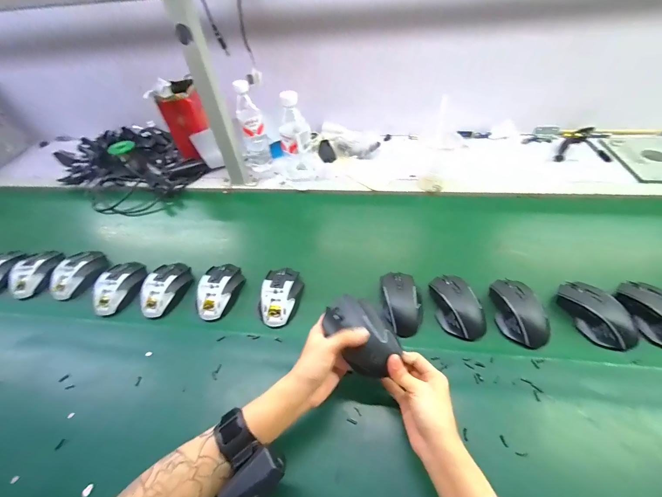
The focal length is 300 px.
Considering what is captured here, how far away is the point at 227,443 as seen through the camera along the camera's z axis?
0.327 m

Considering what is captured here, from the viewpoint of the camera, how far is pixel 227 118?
701 mm

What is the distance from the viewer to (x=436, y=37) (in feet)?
2.629

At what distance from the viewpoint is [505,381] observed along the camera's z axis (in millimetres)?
428

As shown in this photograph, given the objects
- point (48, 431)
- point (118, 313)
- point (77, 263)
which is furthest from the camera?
point (77, 263)

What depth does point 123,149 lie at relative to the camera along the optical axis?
86.0 cm

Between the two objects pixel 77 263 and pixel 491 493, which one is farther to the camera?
pixel 77 263

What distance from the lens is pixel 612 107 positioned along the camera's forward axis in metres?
0.798

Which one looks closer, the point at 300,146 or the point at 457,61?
the point at 300,146

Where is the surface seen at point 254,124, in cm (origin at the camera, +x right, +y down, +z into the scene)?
(-19.3, -31.1, 75.1)

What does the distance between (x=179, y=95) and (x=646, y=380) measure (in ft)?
3.388

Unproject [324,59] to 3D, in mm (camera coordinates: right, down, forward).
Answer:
(-18, -503, 799)

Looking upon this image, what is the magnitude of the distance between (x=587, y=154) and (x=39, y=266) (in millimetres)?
1318

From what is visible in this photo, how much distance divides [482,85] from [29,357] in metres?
1.192

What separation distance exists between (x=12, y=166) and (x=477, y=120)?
5.004ft

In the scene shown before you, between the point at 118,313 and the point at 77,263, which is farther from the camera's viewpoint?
the point at 77,263

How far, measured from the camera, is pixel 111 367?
0.482m

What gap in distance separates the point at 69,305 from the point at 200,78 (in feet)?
1.708

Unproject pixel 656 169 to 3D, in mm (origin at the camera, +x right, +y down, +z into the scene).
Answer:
(763, -185, 706)

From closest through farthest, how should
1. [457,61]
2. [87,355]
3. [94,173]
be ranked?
[87,355], [457,61], [94,173]

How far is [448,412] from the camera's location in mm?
339

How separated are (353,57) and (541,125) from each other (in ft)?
1.876

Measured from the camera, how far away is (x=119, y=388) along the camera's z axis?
17.96 inches
